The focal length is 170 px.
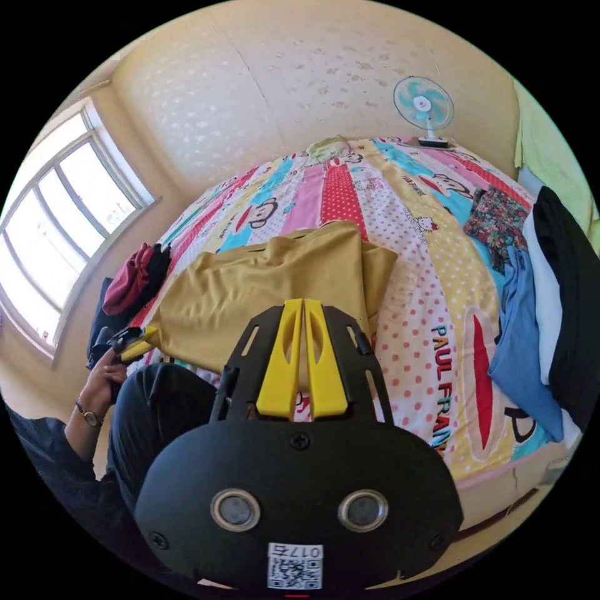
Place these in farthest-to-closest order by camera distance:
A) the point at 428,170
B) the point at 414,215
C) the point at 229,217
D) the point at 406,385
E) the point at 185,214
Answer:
the point at 185,214, the point at 229,217, the point at 428,170, the point at 414,215, the point at 406,385

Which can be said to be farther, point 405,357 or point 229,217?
point 229,217

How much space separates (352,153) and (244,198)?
62.8 centimetres

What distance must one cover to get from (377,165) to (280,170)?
0.626 meters

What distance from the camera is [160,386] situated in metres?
0.155

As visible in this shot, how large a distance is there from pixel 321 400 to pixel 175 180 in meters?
2.308

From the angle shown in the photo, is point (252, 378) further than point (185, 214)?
No

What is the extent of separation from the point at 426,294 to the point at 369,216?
24.1 cm

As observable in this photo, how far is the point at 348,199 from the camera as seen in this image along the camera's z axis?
0.434m

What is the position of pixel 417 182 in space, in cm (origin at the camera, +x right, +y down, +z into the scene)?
(36.7, -38.7, 39.7)

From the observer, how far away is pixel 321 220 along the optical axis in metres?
0.417

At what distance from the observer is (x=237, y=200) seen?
75.5cm

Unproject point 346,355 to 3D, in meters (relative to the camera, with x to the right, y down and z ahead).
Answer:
(0.022, 0.023, 0.079)

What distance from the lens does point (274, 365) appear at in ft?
0.244

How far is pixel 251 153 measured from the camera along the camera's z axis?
1.106m

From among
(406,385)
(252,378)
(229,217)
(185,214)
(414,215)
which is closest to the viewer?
(252,378)

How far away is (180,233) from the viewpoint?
0.829 metres

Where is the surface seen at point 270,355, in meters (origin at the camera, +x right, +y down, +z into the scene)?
(-0.014, 0.023, 0.078)

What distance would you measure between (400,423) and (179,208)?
2.293 m

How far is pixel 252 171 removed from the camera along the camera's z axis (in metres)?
1.120

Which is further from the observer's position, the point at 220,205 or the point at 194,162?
the point at 194,162

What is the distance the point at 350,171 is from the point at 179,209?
1.854 meters

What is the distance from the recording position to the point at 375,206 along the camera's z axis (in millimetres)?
381
